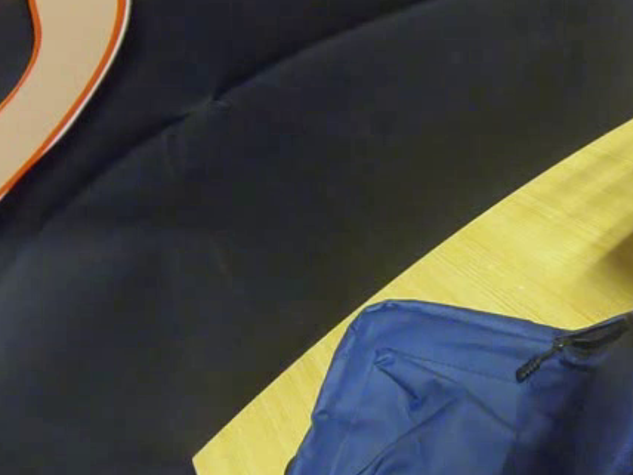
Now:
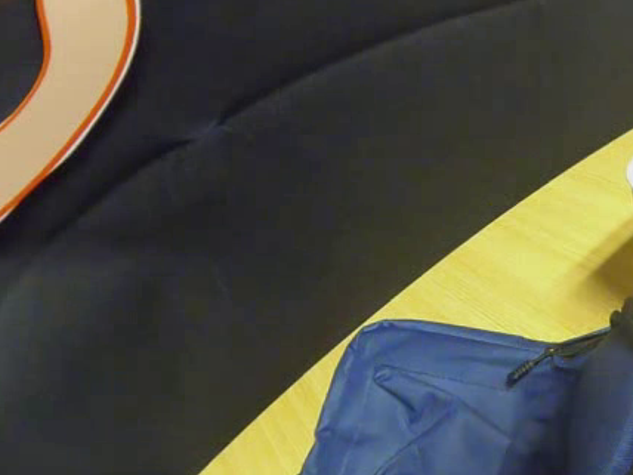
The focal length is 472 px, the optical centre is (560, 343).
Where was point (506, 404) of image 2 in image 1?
[511, 396]
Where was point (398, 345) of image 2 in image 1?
[401, 328]
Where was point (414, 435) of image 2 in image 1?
[415, 423]
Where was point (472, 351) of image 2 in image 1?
[479, 338]
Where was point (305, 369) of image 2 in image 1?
[308, 345]
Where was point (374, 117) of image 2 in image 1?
[381, 90]
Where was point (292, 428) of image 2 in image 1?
[293, 406]
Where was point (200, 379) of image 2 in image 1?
[200, 359]
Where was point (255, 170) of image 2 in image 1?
[254, 146]
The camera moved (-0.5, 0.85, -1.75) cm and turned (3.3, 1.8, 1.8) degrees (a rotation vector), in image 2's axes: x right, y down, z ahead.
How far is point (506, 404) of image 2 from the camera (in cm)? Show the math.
In image 1: (511, 396)
Lens distortion: too large to triangulate
Depth by eye ~ 33.9 cm
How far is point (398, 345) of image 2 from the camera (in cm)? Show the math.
In image 1: (401, 328)
Lens distortion: too large to triangulate
Depth by eye ~ 36.0 cm
